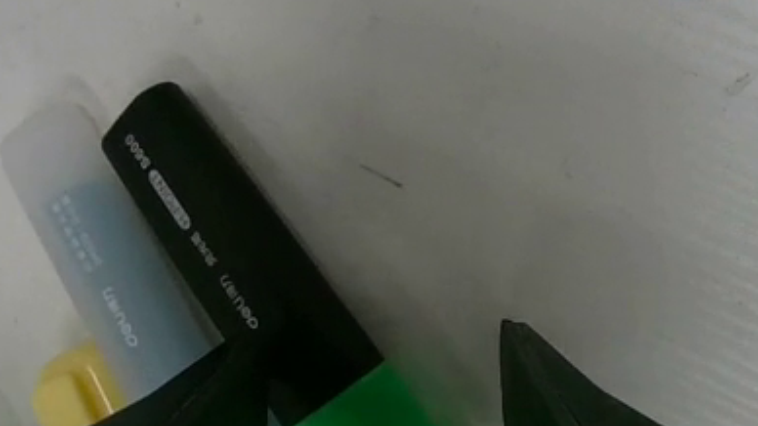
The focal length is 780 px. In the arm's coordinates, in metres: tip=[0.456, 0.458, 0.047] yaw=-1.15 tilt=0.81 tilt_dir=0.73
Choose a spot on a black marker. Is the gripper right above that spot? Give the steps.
Black marker: at (243, 286)
Where the gripper would land: (404, 329)
Gap right in the picture: about -0.029 m
Gap up in the picture: about 0.011 m
Picture right, in the arm's axes = (cos(yaw), sin(yaw)) = (cos(-1.15), sin(-1.15)) = (0.408, -0.913)
Picture up, in the arm's axes = (-sin(yaw), cos(yaw)) = (0.913, 0.408)
Move = gap right * picture right + gap up * picture up = -0.029 * (0.408, -0.913) + 0.011 * (0.913, 0.408) = (-0.002, 0.031) m
Target = tip + move = (0.456, 0.458) + (-0.002, 0.031) = (0.454, 0.489) m
Length of the move = sqrt((-0.002)^2 + 0.031^2) = 0.031 m
Lined up (within 0.02 m)? 0.031 >= 0.02, so no
